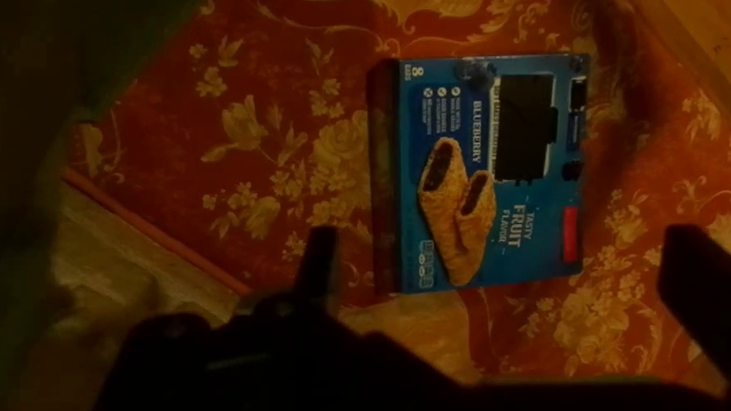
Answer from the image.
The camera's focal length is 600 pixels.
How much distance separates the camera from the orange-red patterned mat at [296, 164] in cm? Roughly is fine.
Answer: 52
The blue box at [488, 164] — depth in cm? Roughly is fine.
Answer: 52
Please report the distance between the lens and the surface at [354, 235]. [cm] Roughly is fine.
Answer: 55
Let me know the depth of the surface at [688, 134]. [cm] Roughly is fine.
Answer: 56
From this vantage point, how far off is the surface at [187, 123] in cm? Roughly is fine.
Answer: 50
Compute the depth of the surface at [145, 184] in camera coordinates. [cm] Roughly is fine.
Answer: 51
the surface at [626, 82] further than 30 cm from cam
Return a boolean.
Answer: True
